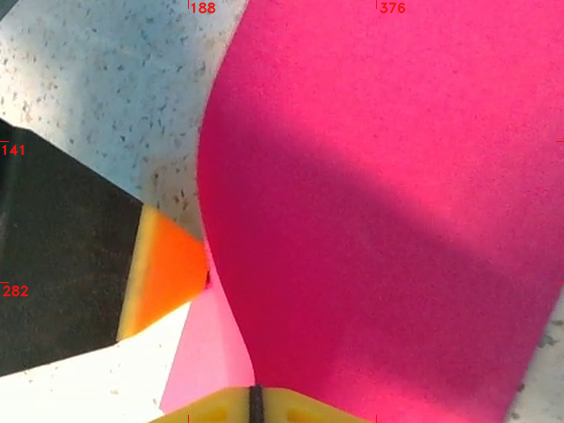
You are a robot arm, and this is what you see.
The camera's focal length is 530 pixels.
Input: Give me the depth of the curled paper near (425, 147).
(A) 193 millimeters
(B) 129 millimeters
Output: B
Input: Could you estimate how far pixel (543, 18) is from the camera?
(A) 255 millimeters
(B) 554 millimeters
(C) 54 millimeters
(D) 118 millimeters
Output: D
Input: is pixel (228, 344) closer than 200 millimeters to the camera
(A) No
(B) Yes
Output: B
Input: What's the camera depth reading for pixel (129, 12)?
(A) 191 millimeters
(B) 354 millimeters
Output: A
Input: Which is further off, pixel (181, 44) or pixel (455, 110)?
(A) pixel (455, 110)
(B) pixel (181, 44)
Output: B
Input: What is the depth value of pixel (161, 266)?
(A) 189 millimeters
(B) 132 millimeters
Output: B
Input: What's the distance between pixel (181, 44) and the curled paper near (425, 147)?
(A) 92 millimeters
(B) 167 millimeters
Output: A
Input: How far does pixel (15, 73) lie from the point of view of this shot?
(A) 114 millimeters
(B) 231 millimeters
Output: B
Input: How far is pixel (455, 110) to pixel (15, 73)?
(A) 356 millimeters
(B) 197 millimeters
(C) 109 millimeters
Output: B
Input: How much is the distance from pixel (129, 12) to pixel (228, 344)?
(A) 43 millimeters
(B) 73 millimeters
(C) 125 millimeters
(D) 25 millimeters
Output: C
